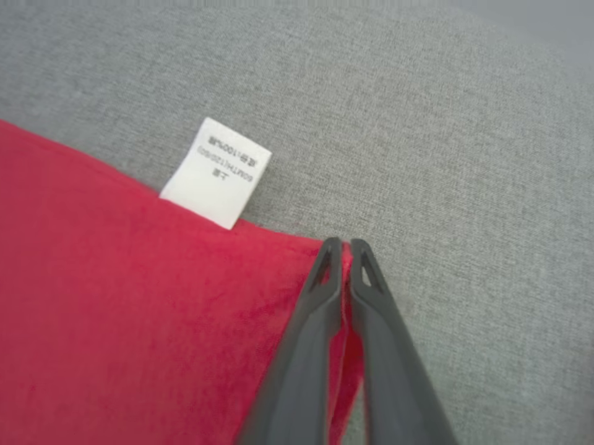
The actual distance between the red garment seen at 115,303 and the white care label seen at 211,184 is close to five centimetres.
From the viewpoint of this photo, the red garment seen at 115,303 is ten centimetres away.
